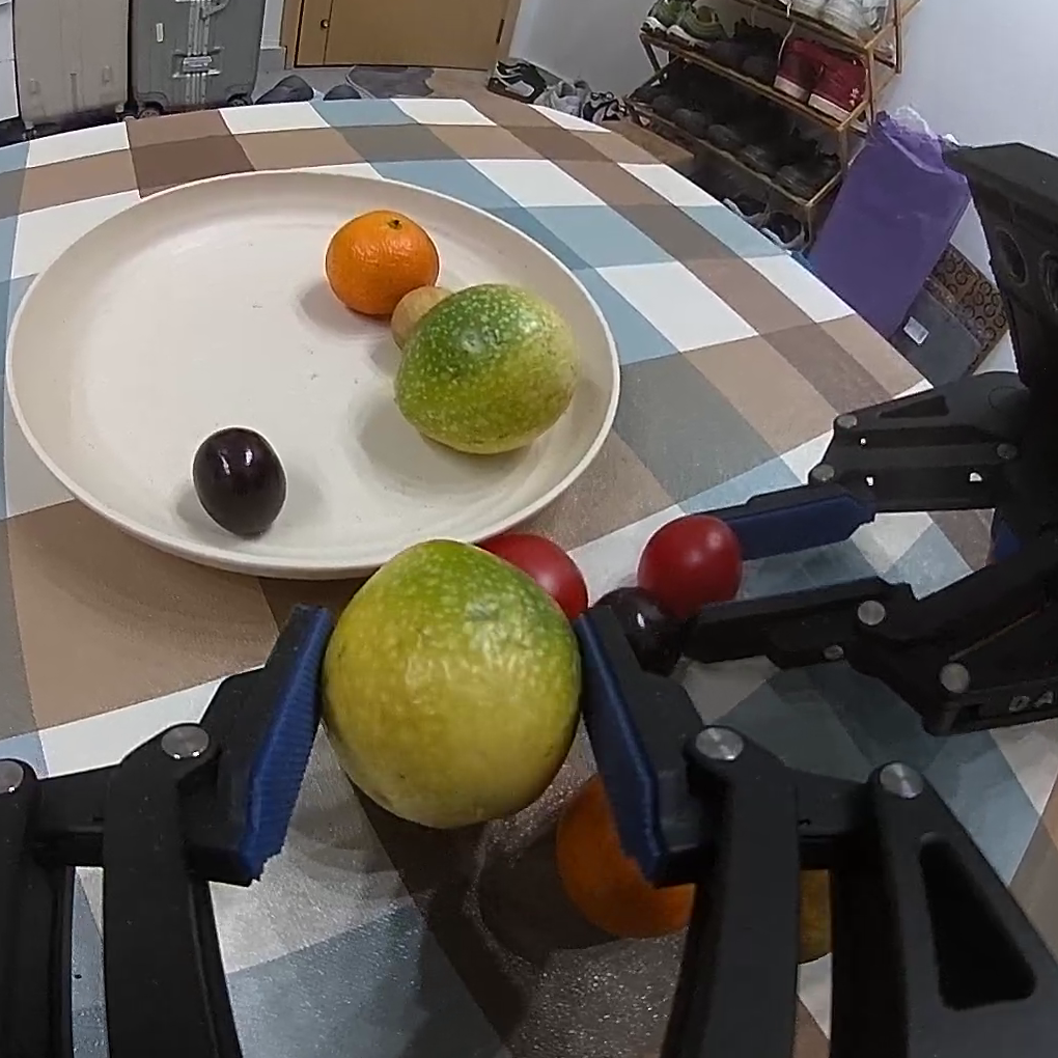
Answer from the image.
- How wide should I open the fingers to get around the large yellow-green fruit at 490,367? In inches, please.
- 1.9 in
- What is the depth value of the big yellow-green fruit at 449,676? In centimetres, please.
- 9.2 cm
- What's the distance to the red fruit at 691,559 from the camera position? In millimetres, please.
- 154 mm
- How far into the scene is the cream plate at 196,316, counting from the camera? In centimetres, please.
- 21.3 cm
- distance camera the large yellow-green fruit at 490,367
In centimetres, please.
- 16.2 cm
